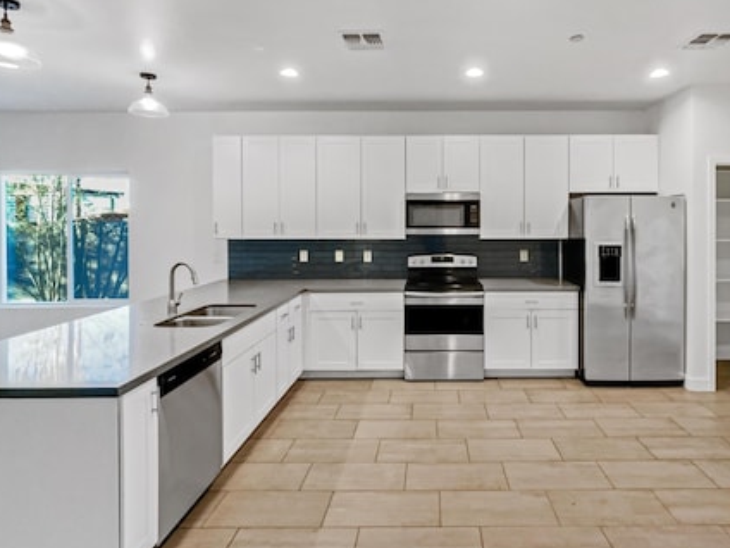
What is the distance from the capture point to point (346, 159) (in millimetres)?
4964

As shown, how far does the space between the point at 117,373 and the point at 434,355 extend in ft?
9.87

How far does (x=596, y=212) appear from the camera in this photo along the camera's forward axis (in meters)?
4.27

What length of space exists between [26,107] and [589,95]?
5.65 meters

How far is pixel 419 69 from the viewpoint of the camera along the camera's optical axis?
380 cm

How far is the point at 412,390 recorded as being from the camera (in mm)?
4529

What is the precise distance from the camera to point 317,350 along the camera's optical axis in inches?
191

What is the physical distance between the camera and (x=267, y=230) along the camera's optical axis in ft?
16.9

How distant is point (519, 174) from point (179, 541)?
3896 mm

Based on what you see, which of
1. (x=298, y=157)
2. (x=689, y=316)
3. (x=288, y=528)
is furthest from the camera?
(x=298, y=157)

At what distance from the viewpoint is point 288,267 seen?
17.9ft

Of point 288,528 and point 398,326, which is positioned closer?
point 288,528

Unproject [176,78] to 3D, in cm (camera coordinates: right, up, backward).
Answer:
(-154, 164, -429)

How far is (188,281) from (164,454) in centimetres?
346

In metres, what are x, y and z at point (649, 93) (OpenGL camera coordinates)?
(2.64, 1.66, -4.24)

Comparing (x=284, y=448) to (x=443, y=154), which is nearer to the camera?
(x=284, y=448)

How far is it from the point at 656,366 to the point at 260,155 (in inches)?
166

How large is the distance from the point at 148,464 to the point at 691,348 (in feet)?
13.8

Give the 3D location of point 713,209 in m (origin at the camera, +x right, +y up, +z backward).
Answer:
(3.04, 0.56, -4.00)

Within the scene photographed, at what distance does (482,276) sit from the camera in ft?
17.2

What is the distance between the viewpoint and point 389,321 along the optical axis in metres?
4.76

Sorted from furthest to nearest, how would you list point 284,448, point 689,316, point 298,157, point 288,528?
point 298,157 → point 689,316 → point 284,448 → point 288,528
